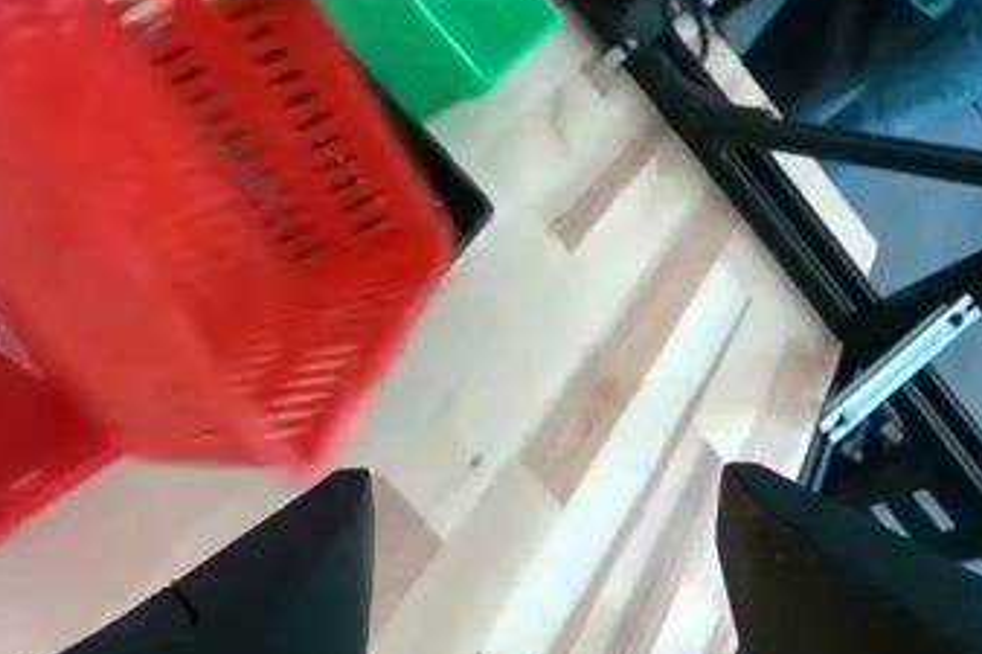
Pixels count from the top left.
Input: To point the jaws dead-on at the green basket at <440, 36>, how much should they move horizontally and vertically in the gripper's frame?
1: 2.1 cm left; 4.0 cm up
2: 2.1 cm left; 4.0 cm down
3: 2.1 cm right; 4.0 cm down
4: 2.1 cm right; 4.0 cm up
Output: 1
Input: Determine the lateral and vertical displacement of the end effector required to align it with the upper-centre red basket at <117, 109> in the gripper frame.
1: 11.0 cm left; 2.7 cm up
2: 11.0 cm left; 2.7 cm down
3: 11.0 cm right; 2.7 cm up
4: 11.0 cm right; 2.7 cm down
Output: 1
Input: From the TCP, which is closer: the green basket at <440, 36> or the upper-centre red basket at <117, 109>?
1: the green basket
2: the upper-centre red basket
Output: 2
